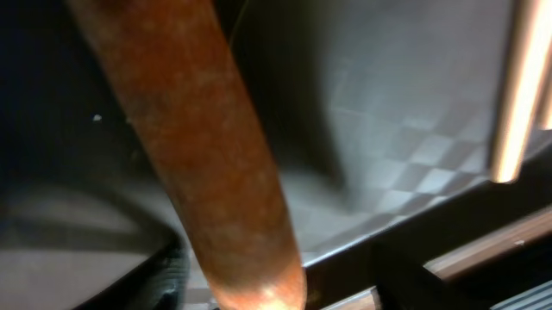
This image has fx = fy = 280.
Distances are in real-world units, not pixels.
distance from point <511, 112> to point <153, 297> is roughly 11.7 cm
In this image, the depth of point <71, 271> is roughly 9.2 cm.
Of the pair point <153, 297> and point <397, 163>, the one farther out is point <397, 163>.
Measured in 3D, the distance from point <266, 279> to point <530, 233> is 17.2 cm.
